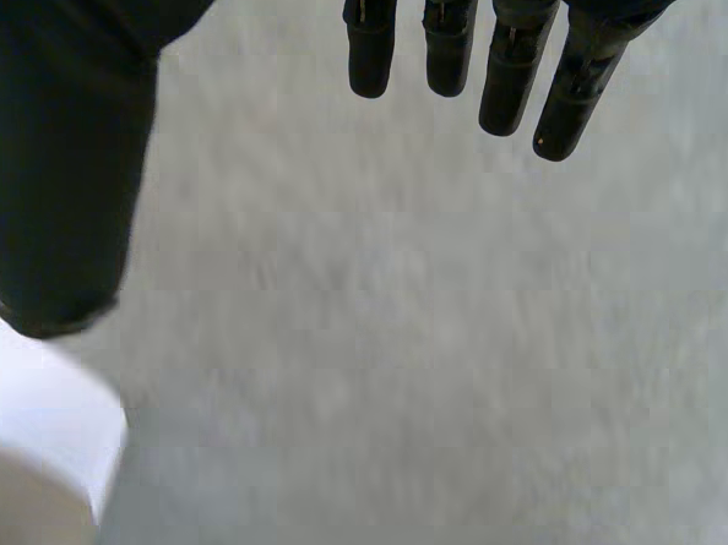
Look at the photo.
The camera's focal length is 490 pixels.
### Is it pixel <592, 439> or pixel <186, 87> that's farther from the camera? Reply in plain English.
Seen from the camera, of pixel <592, 439> and pixel <186, 87> the further one is pixel <592, 439>.

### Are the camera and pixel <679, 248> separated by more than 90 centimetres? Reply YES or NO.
NO

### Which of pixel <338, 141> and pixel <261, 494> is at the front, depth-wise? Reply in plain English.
Between pixel <338, 141> and pixel <261, 494>, the one that comes first in depth is pixel <338, 141>.

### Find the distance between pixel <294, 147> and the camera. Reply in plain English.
The range from the camera to pixel <294, 147> is 50.2 centimetres.

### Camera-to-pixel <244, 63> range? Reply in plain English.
Pixel <244, 63> has a depth from the camera of 46.4 centimetres.

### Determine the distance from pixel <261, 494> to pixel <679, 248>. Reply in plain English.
A string stretched from pixel <261, 494> to pixel <679, 248> would measure 65.8 centimetres.

